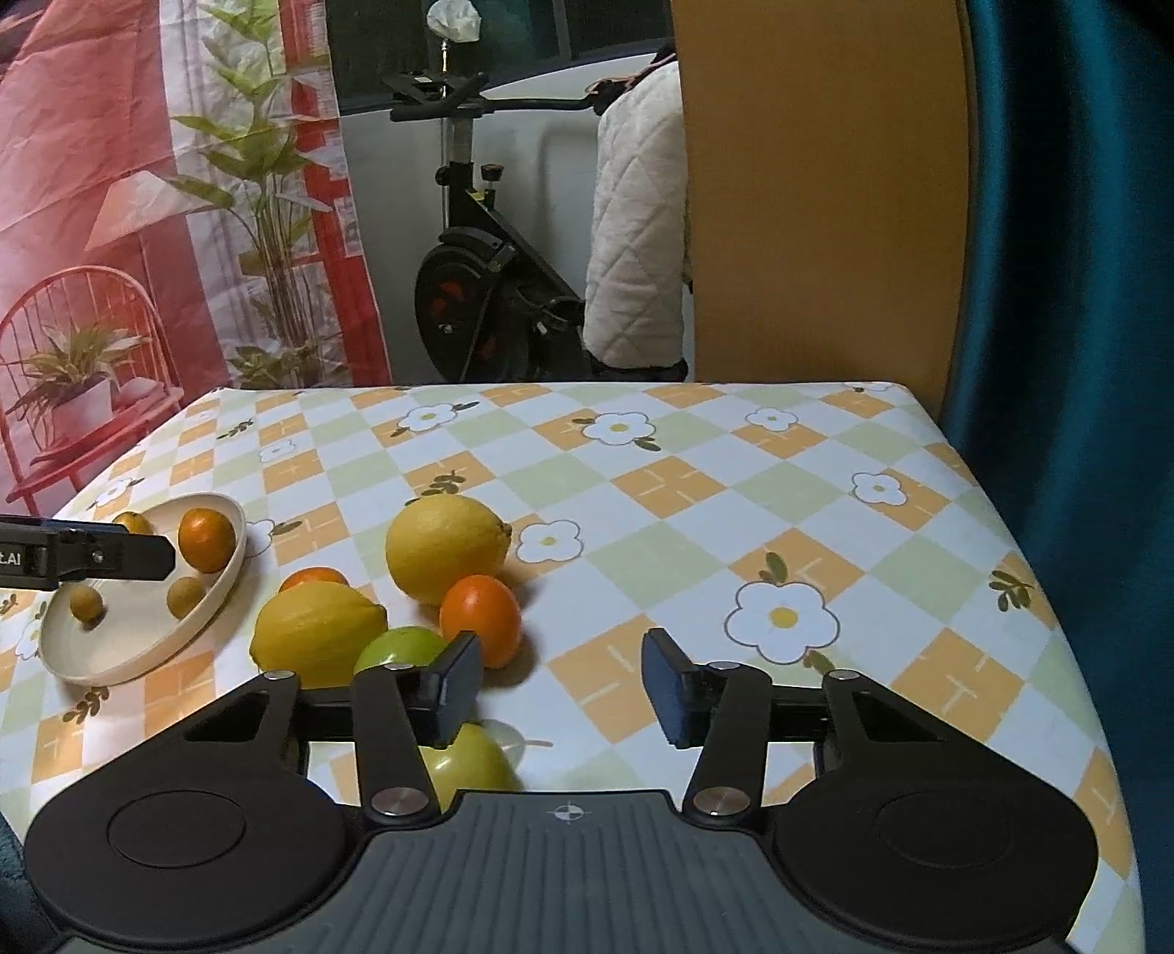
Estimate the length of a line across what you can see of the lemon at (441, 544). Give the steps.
Real size: about 6.1 cm
Opposite edges: (390, 572), (496, 515)
Apparent size = sqrt((496 - 390)^2 + (572 - 515)^2) = 120 px
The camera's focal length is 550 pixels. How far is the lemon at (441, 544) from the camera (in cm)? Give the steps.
Depth = focal length * real size / apparent size = 550 * 6.1 / 120 = 28.0 cm
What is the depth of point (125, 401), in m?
0.825
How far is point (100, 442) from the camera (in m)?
0.803
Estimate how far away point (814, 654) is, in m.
0.230
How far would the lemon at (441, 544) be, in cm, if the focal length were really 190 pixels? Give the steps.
Depth = focal length * real size / apparent size = 190 * 6.1 / 120 = 9.7 cm
